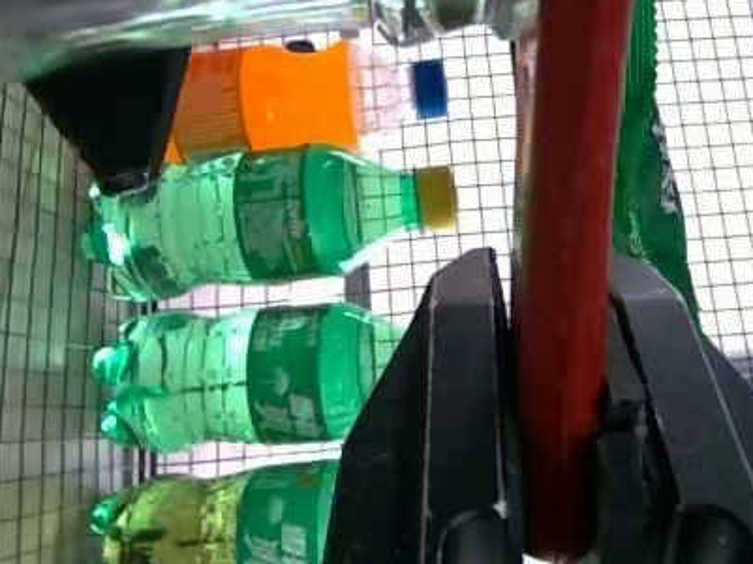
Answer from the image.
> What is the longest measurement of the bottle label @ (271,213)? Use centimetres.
5.3
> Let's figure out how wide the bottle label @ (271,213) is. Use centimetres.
2.9
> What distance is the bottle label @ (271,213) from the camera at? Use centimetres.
30.9
